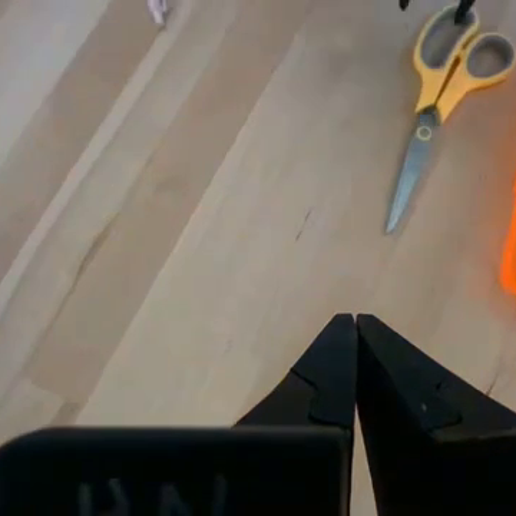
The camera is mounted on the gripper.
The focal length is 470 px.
The three-part move needed to put the fingertips on the yellow-handled scissors is 4.3 in right, 3.3 in up and 11.6 in forward.
